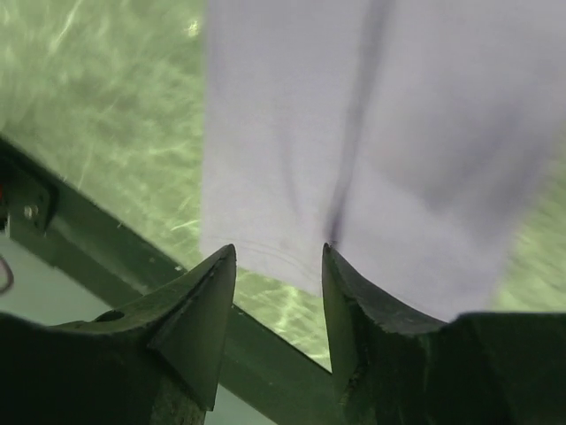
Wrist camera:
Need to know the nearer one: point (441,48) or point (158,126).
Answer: point (441,48)
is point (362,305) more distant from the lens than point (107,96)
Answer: no
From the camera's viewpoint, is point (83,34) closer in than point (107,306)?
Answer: yes
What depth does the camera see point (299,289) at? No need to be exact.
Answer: 310 mm
